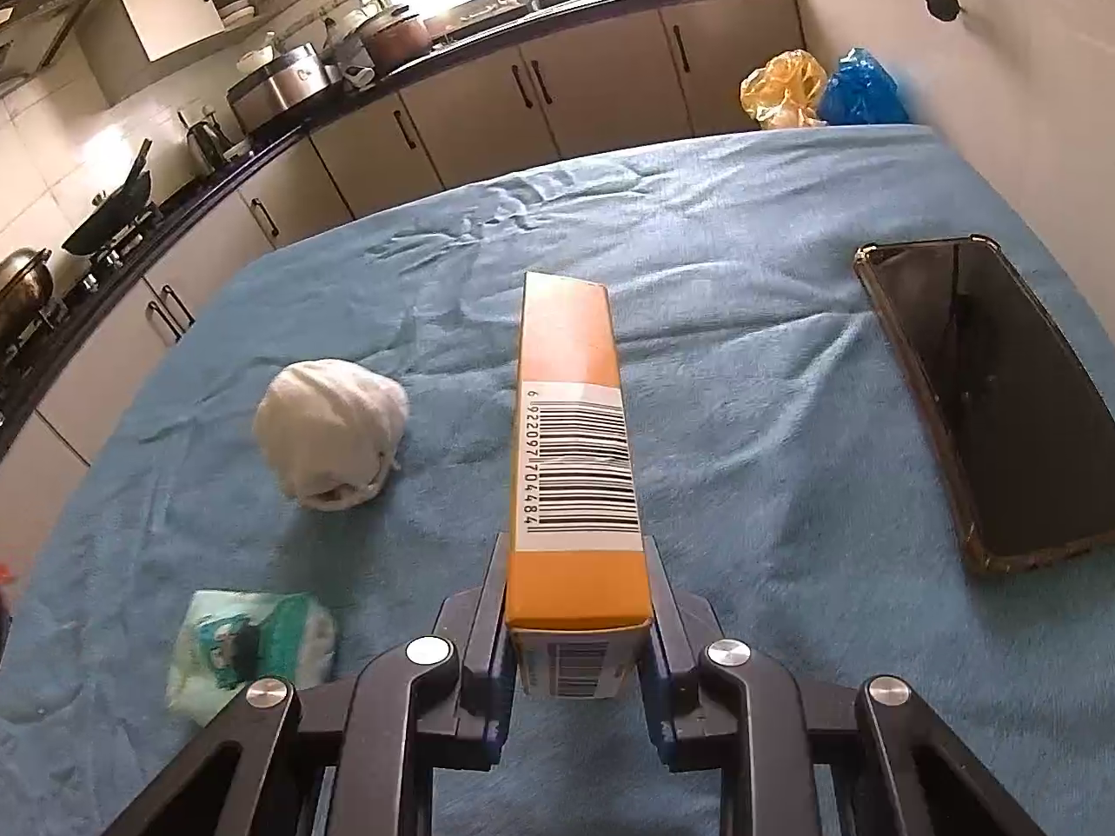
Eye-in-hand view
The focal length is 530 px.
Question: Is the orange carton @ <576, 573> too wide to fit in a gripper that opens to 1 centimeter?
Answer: Yes.

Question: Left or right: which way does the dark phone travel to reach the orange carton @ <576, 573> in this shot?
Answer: Left.

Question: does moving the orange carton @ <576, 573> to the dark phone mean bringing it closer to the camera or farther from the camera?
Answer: Farther.

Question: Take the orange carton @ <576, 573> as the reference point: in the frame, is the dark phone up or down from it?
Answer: Up.

